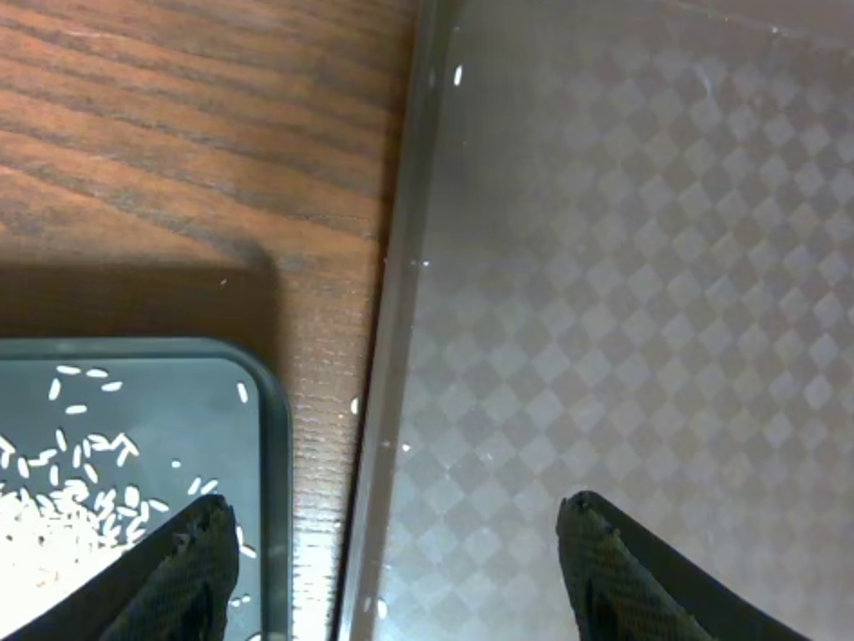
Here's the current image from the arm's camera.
<question>How far does the TCP still need to travel forward to reach the level of the black tray at <178, 408>? No need to be exact.</question>
<answer>0.09 metres along the approach axis.</answer>
<question>For the next grasp on the black tray at <178, 408>, shift left or shift right?</question>
<answer>Easy: left.</answer>
